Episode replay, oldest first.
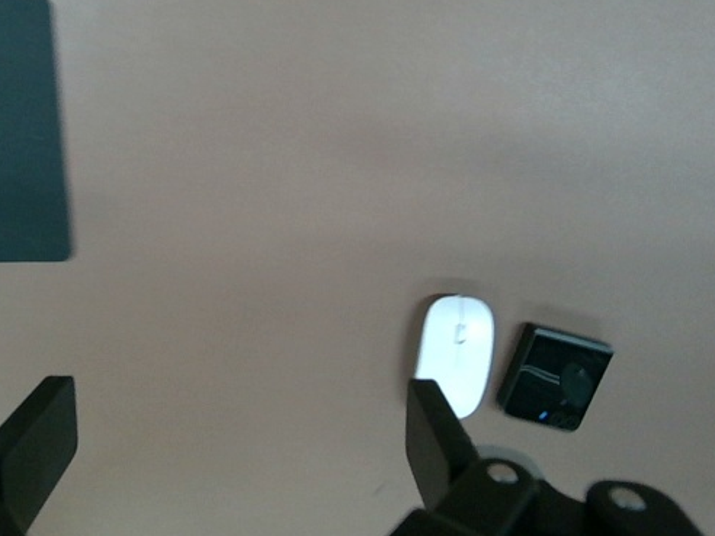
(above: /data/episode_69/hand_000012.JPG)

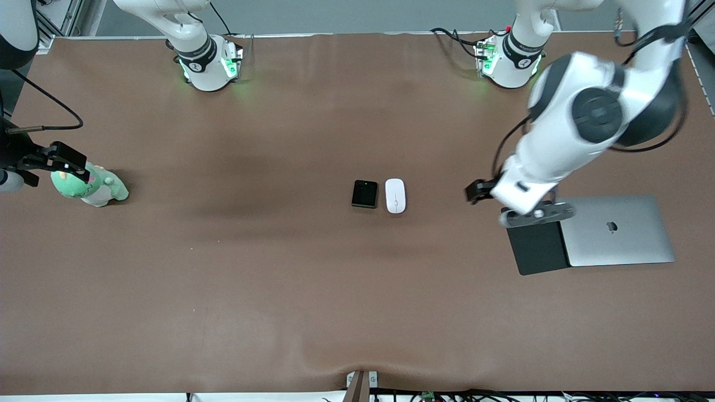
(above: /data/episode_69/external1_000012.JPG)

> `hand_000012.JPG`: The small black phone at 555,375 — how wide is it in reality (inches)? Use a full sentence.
The width of the small black phone at 555,375 is 3in.
